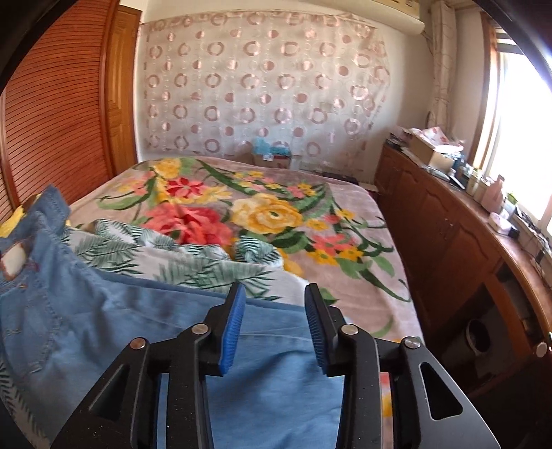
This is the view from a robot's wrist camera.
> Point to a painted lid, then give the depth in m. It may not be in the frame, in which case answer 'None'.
None
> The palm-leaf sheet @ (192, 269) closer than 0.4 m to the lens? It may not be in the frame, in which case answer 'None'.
yep
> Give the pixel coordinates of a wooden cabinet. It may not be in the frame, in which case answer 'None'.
(459, 249)
